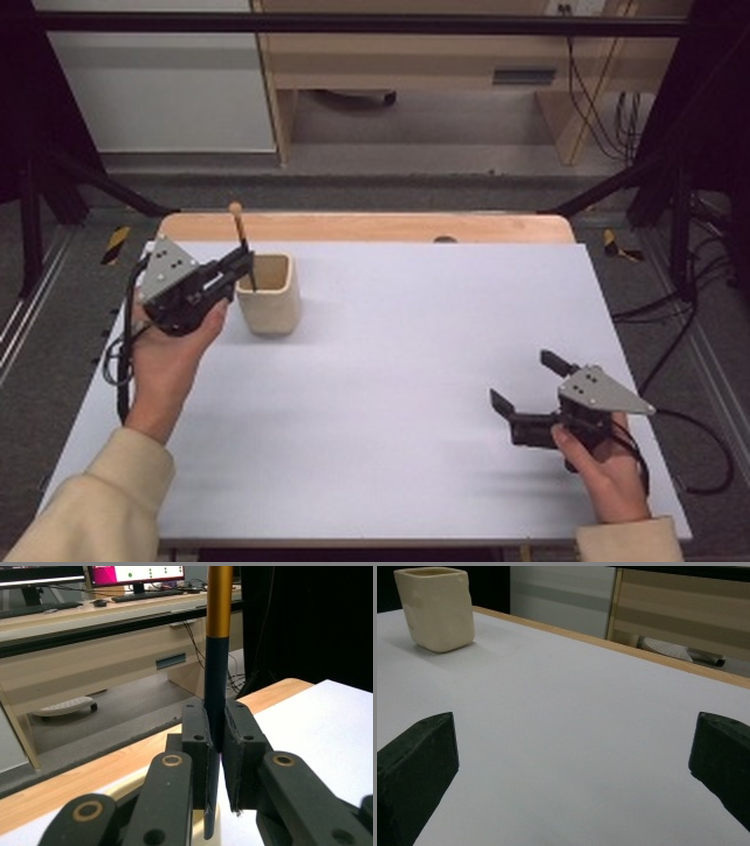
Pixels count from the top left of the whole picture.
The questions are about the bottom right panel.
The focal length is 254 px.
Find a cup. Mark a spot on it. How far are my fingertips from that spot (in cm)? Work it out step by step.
Where the fingertips would meet: pixel (571, 720), depth ≈ 11.2 cm
Cup: pixel (438, 606), depth ≈ 34.4 cm
Forward = object depth − fingertip depth = 34.4 − 11.2 = 23.2 cm
Right of the fingertips ≈ -16.3 cm
Down from the fingertips ≈ -14.2 cm
Total distance = √(forward² + right² + down²) = √(23.2² + (-16.3)² + (-14.2)²) = 31.7 cm
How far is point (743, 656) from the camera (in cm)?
119.5
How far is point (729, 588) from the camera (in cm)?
110.2
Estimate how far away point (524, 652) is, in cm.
40.3
